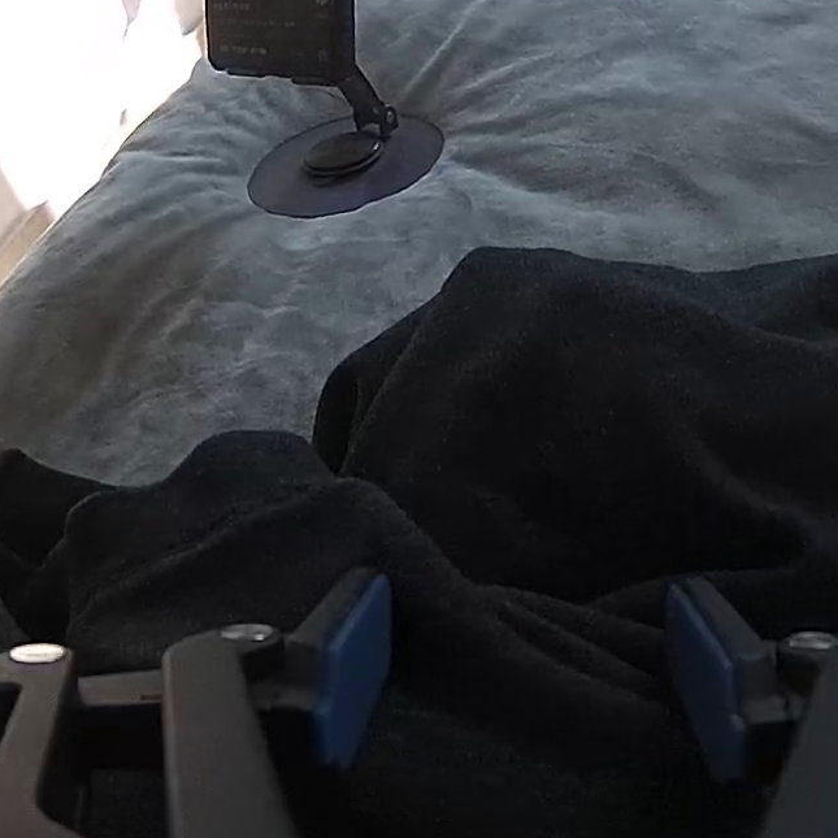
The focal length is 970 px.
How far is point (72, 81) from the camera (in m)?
1.114
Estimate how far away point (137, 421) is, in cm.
29.9
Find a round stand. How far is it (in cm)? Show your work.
Pixel: (279, 186)
Edge pixels: (250, 198), (438, 131)
Span in pixels = √((438 − 250)² + (198 − 131)²) = 200 px
Physical span ≈ 8.6 cm
Depth = focal length × physical span ÷ span in pixels = 970 × 8.6 ÷ 200 = 41.7 cm
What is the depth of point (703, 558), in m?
0.181
